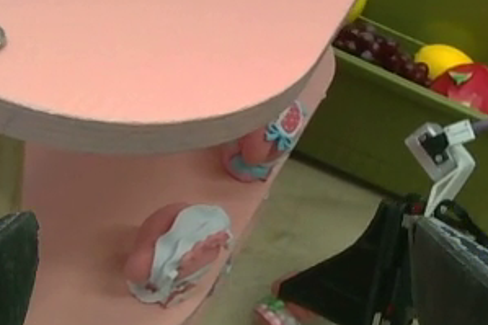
(1) To pick up the pink figurine located at (185, 237), how wide is it across?
Solution: 3.8 centimetres wide.
(2) Please report the distance between the lens and the pink figurine located at (185, 237).
Solution: About 29.4 centimetres.
